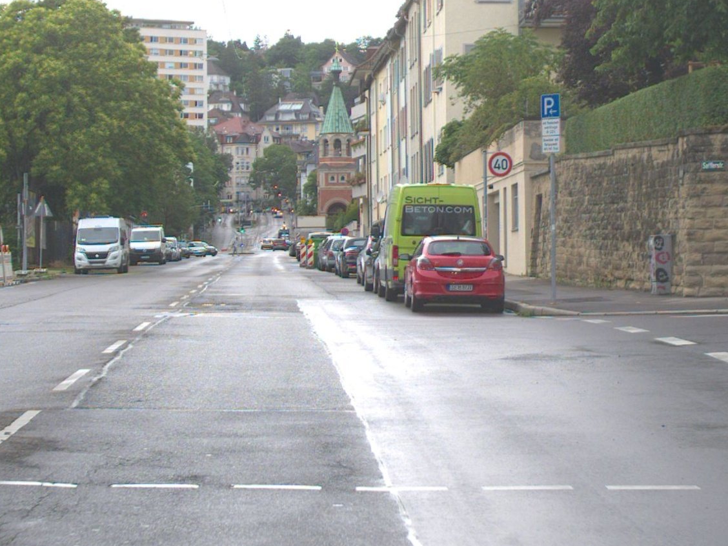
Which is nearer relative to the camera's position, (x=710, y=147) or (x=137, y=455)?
(x=137, y=455)

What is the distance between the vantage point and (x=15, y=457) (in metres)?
14.2

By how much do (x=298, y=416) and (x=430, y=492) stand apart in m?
4.66

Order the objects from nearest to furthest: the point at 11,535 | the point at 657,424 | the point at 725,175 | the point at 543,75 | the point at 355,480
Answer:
1. the point at 11,535
2. the point at 355,480
3. the point at 657,424
4. the point at 725,175
5. the point at 543,75

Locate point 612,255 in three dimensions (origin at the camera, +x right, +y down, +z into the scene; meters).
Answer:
(5.70, -0.41, 50.97)

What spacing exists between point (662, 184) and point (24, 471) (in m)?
32.9

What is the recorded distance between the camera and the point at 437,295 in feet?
131

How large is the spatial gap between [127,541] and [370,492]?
2.43 metres

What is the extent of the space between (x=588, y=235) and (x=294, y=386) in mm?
35127

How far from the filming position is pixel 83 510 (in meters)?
11.9

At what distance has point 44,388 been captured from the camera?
2042cm

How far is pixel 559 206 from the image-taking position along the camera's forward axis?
6278 centimetres

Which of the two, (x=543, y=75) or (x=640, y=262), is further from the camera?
(x=543, y=75)

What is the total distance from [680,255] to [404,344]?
47.8 feet

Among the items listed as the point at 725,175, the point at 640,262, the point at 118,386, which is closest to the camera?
the point at 118,386

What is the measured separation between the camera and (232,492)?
12554 mm

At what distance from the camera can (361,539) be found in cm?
1091

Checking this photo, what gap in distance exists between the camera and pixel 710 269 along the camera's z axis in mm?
39724

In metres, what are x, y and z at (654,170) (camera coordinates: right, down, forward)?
(6.09, -2.14, 46.58)

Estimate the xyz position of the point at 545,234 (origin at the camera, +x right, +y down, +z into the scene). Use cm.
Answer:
(520, -109, 6361)

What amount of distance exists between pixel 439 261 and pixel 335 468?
87.0 ft

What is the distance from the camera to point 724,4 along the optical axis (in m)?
41.3

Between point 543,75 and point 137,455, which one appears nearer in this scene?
point 137,455
